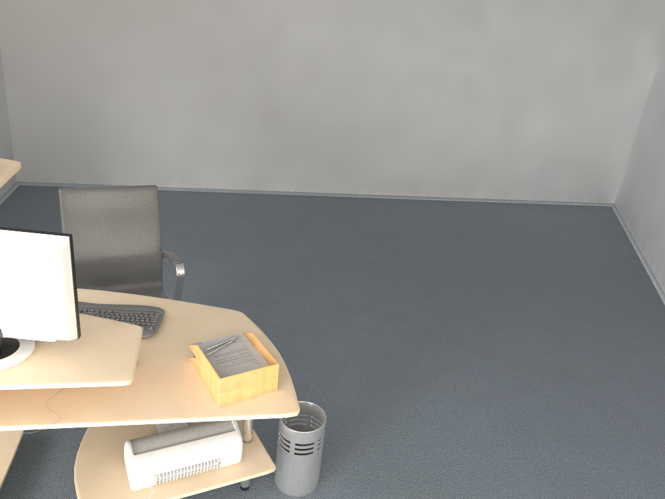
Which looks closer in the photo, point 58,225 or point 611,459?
point 611,459

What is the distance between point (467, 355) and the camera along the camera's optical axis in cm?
380

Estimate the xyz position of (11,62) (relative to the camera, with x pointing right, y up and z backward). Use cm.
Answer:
(-304, 177, -545)

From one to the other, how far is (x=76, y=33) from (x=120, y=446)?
4468 millimetres

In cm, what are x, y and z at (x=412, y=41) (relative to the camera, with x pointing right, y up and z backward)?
(84, 219, -607)

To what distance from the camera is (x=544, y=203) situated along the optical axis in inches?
281

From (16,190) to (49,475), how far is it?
4.03 metres

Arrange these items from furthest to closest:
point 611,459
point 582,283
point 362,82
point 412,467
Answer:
point 362,82 → point 582,283 → point 611,459 → point 412,467

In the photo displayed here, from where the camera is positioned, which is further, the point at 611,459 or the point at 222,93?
the point at 222,93

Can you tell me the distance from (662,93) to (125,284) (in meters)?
5.97

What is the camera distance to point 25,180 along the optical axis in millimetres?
5911

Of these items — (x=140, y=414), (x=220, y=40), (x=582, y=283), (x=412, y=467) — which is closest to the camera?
(x=140, y=414)

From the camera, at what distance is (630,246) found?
6.05m

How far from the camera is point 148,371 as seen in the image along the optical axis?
84.0 inches

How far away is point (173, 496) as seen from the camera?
218cm

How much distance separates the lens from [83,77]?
221 inches

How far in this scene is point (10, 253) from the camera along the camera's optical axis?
1774 millimetres

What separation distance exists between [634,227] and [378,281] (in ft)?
11.0

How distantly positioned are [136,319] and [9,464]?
82cm

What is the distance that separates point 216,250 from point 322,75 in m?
2.32

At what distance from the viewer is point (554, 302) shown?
4658mm

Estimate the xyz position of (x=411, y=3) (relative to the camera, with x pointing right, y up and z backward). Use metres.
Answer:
(0.81, 2.52, -5.91)
